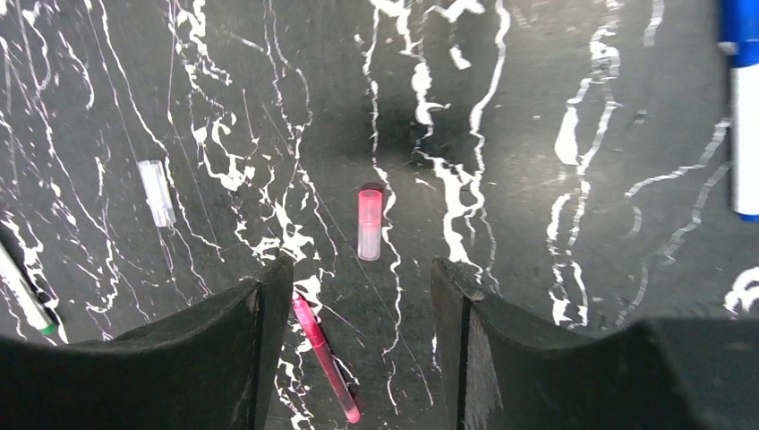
### Suppose the blue-and-white pen near <738, 44> and the pink pen near <307, 320> switched positions. On which side of the pink pen near <307, 320> would the blue-and-white pen near <738, 44> then be, left or right?
left

### Suppose a depth-based mist overlay is applied to the picture. Which of the pink pen near <307, 320> or the blue-and-white pen near <738, 44> would be hidden more by the mist?
the pink pen

### If this photo were flipped upside down, would the blue-and-white pen near <738, 44> appear below the pink pen near <307, 320>?
yes

### Should the photographer's focus distance for the blue-and-white pen near <738, 44> be set farther or nearer compared with that for the pink pen near <307, 320>?
nearer

### Would moving the gripper right in the camera's view bring it closer to the blue-and-white pen near <738, 44>?
yes

